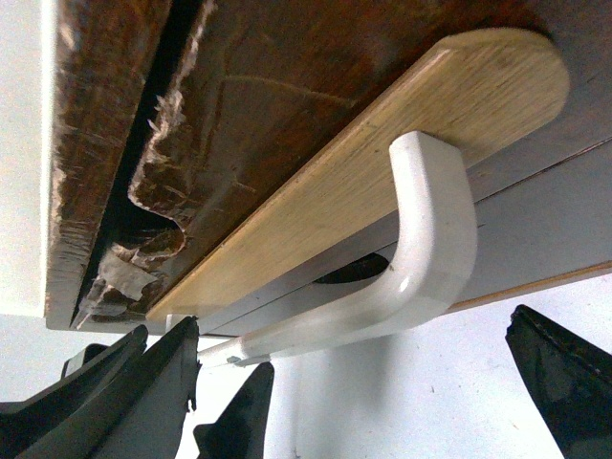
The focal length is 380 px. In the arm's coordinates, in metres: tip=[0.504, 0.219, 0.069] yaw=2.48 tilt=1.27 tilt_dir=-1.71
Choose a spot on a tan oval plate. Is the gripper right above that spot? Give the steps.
Tan oval plate: at (383, 162)
Where the gripper would land: (336, 319)
Error right in the image ≈ 0.039 m
Error up in the image ≈ 0.019 m
Image right, in the arm's axes = (cos(yaw), sin(yaw)) = (cos(2.48), sin(2.48)) = (-0.789, 0.614)
Image up, in the arm's axes = (-sin(yaw), cos(yaw)) = (-0.614, -0.789)
Move = error right · image right + error up · image up = 0.039 · (-0.789, 0.614) + 0.019 · (-0.614, -0.789) = (-0.042, 0.009) m
New position = tip + move = (0.504, 0.219) + (-0.042, 0.009) = (0.462, 0.228) m
Length of the move = √((-0.042)² + 0.009²) = 0.043 m
Lined up (within 0.02 m)? 0.043 ≥ 0.02, so no
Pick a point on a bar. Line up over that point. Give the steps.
Bar: at (430, 240)
Where the gripper would land: (336, 319)
Error right in the image ≈ 0.046 m
Error up in the image ≈ 0.001 m
Image right, in the arm's axes = (cos(yaw), sin(yaw)) = (cos(2.48), sin(2.48)) = (-0.789, 0.614)
Image up, in the arm's axes = (-sin(yaw), cos(yaw)) = (-0.614, -0.789)
Move = error right · image right + error up · image up = 0.046 · (-0.789, 0.614) + 0.001 · (-0.614, -0.789) = (-0.037, 0.027) m
New position = tip + move = (0.504, 0.219) + (-0.037, 0.027) = (0.467, 0.246) m
Length of the move = √((-0.037)² + 0.027²) = 0.046 m
Lined up to begin with (within 0.02 m)? 0.046 ≥ 0.02, so no
